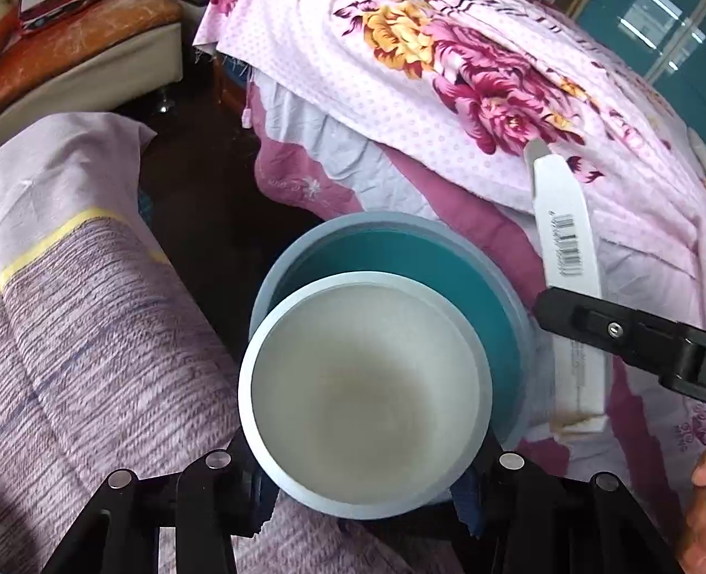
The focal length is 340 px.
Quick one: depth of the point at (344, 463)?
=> ~0.084 meters
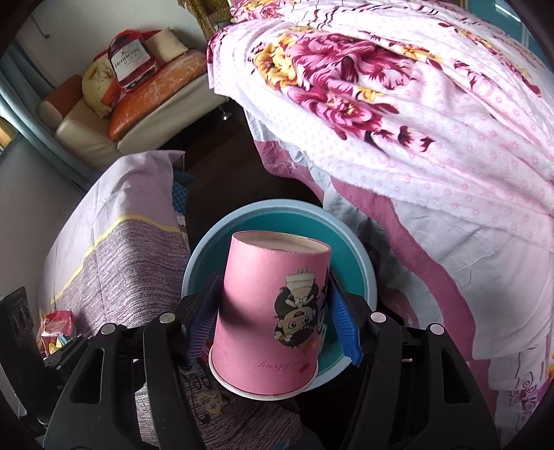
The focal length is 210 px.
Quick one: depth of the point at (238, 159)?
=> ~1.003 meters
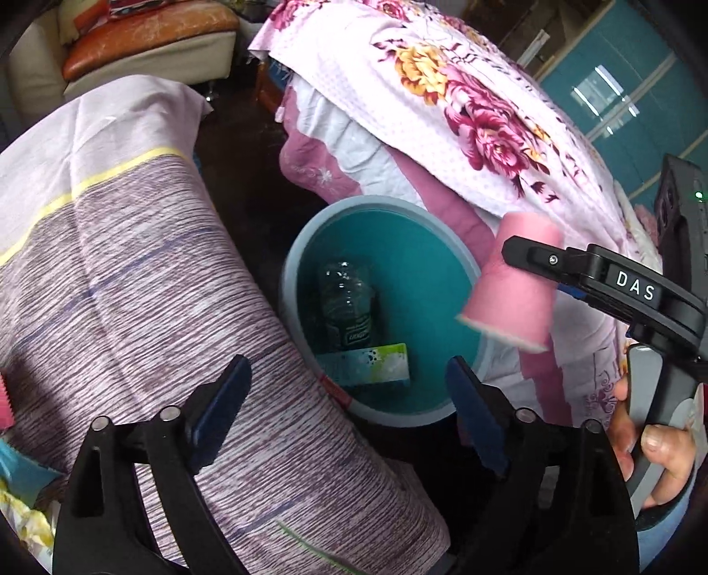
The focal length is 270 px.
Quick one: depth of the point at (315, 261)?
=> ~0.287 meters
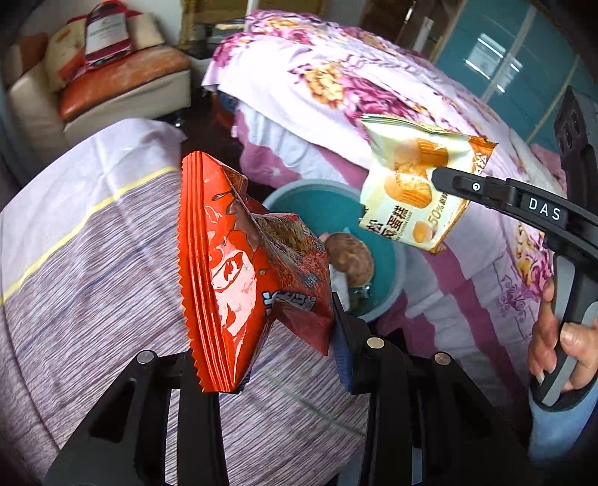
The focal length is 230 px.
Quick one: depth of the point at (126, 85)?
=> ~0.587 meters
